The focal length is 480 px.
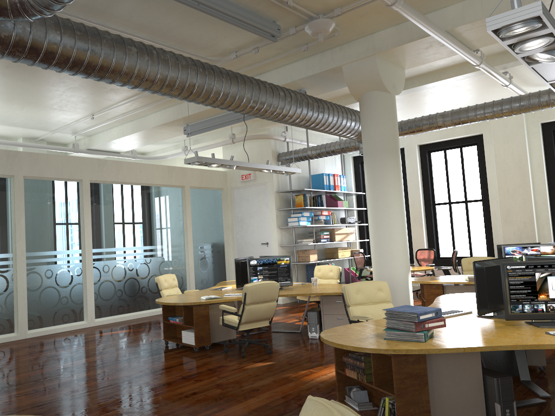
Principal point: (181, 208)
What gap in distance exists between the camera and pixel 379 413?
12.5 feet

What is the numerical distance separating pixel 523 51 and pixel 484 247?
1666cm

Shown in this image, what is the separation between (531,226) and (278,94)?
26.6ft

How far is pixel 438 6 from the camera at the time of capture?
20.1 feet

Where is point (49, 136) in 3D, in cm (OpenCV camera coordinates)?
(-331, -179, 1205)

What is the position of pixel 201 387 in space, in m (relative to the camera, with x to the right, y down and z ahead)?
(0.23, 1.99, 5.32)

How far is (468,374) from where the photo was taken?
3.86 m

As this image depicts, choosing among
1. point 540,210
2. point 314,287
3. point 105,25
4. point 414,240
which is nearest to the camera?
point 105,25

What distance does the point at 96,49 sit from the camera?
184 inches

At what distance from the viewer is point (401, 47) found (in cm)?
664

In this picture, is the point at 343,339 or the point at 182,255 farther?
the point at 182,255

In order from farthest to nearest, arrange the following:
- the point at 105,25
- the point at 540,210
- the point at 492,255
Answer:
the point at 492,255
the point at 540,210
the point at 105,25

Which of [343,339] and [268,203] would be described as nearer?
[343,339]

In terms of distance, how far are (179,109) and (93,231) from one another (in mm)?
3119

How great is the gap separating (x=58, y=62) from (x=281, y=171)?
18.6 ft

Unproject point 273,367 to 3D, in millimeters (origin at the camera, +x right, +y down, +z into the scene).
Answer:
(1153, 1990, 5992)

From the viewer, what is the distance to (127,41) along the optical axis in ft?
16.3

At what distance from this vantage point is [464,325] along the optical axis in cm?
428

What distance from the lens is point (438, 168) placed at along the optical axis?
60.3ft

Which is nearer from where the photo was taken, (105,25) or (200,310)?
(105,25)

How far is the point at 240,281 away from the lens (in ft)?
27.2

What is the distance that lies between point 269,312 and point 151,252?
4.84 metres

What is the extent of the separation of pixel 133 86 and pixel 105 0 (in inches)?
45.8
